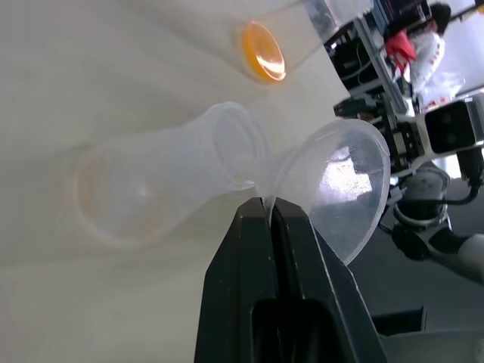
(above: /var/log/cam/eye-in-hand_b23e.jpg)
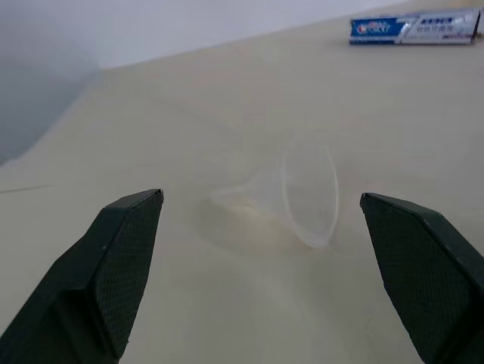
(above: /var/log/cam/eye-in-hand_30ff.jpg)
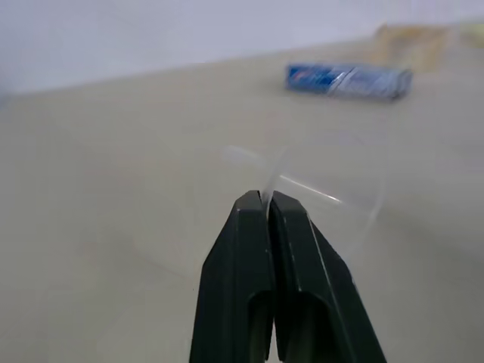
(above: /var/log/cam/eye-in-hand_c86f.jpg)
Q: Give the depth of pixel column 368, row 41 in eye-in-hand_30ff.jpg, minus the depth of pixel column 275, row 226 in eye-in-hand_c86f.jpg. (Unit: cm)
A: 34.8
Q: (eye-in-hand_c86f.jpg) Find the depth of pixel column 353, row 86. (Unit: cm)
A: 40.0
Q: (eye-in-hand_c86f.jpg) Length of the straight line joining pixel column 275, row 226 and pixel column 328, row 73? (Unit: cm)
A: 39.0
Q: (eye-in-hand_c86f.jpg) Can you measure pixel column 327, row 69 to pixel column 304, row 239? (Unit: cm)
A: 39.6
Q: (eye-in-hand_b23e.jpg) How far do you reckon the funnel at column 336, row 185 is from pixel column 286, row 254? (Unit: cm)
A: 7.3
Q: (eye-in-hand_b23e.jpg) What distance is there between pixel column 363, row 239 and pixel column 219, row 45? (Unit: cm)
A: 28.6
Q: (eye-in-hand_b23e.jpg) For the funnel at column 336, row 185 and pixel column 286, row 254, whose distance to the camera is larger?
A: funnel at column 336, row 185
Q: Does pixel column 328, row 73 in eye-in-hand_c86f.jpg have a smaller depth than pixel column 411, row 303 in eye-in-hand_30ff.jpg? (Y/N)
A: N
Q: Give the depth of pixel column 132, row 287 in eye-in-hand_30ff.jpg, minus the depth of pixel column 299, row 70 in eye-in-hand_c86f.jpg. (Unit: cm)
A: -36.0
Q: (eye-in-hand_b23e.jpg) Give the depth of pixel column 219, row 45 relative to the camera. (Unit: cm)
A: 34.2
